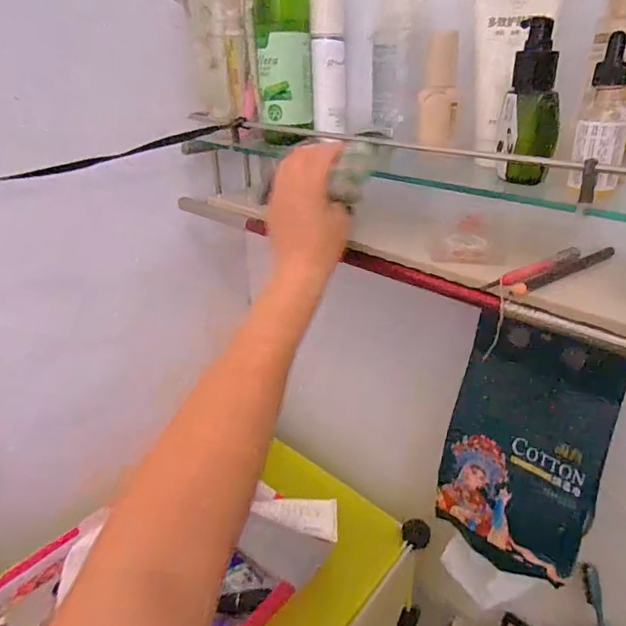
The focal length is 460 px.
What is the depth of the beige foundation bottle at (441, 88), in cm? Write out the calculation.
Endpoints: (441, 30), (437, 147)
Actual size ≈ 10.0 cm
Size in the image = √((441 − 437)² + (147 − 30)²) = 117 px
Depth = focal length × actual size / size in the image = 460 × 10.0 / 117 = 39.3 cm
